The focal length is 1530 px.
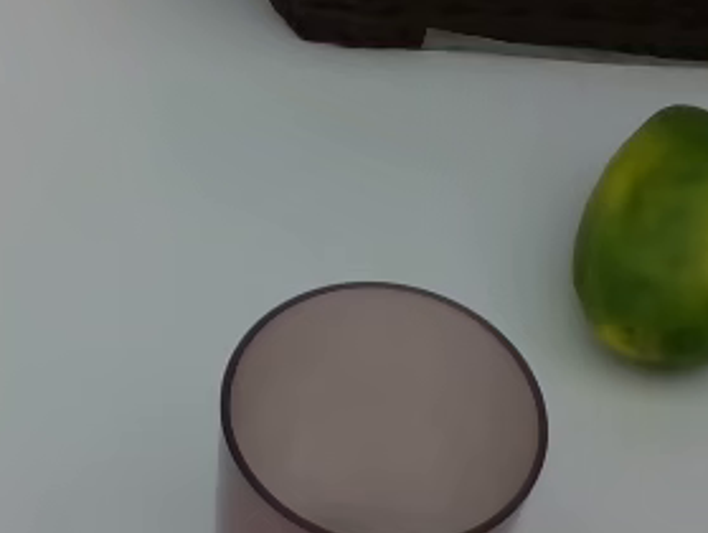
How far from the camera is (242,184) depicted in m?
0.500

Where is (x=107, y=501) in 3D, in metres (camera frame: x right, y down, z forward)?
(-0.068, 0.065, 0.418)

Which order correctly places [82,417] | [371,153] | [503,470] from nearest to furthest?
1. [503,470]
2. [82,417]
3. [371,153]

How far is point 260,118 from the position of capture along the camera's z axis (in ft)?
1.704

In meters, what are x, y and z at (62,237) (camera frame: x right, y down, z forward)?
(-0.091, -0.009, 0.476)

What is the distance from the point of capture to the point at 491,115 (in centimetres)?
53.4

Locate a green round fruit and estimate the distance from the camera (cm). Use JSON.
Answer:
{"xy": [694, 237], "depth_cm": 43.6}

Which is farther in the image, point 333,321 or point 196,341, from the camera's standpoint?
point 196,341

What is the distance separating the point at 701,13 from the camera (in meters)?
0.538

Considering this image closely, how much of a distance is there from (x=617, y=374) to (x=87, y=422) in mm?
160

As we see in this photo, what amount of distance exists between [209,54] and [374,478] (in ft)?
0.678

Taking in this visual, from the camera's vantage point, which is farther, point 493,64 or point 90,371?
point 493,64

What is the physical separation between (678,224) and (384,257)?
0.095 meters

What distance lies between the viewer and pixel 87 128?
0.507 meters

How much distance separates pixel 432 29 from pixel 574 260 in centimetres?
11.5

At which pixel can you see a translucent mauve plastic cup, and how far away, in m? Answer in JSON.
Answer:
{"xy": [376, 493], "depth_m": 0.384}

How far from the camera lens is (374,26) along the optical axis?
21.15 inches

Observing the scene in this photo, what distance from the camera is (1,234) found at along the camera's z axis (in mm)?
473

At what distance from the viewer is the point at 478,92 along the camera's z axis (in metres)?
0.541
